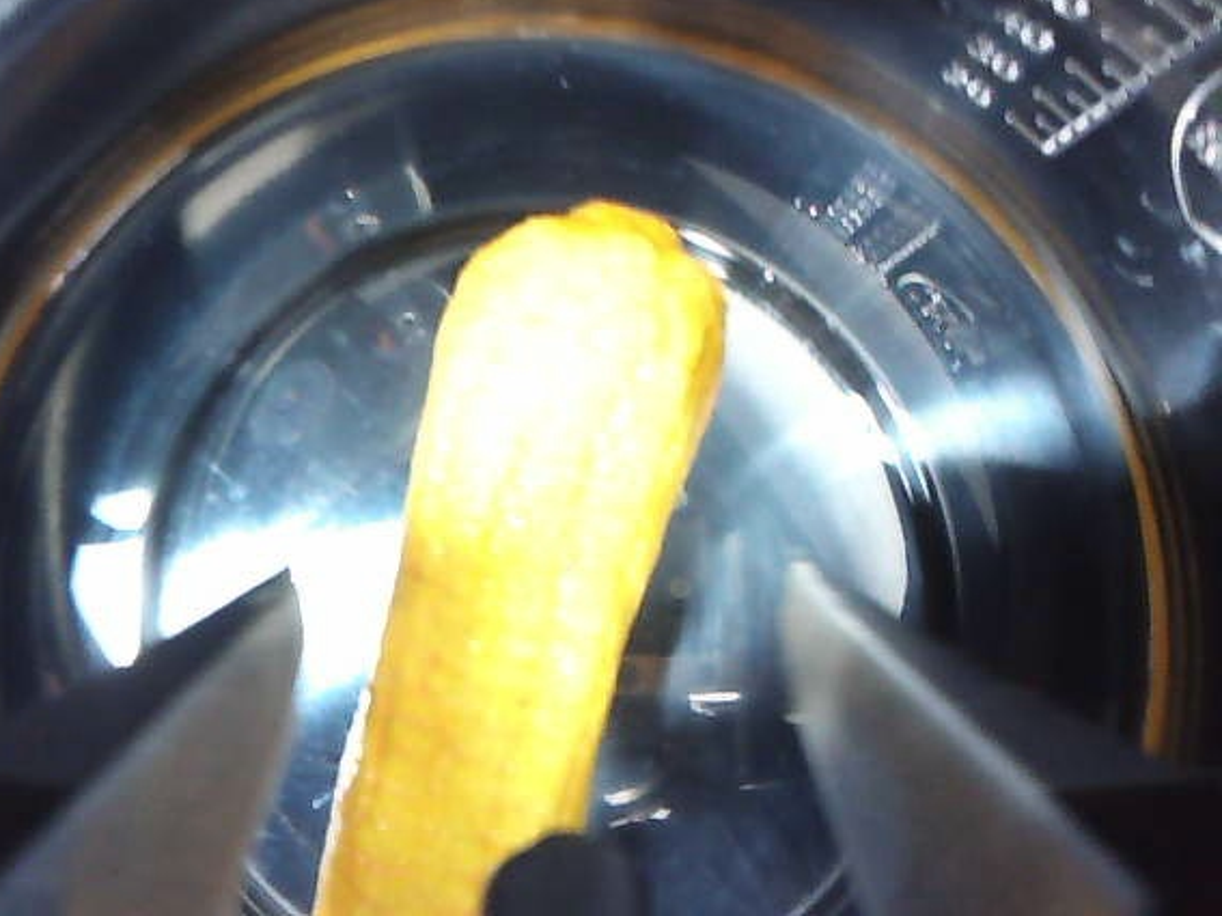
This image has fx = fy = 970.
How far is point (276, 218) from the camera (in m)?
0.158
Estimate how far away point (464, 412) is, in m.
0.121
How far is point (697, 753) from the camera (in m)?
0.172
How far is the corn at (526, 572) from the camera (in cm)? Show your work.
Actual size ≈ 3.1 cm
Opposite edges: (402, 545), (642, 598)
Size in pixels = √((642 − 402)² + (598 − 545)²) = 246 px
Depth = focal length × actual size / size in pixels = 970 × 3.1 / 246 = 12.2 cm
